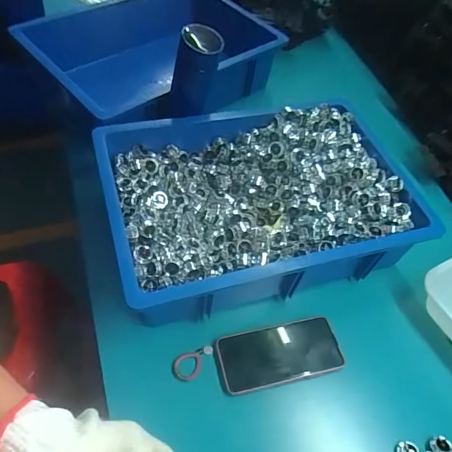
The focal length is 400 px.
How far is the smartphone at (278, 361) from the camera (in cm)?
53.7
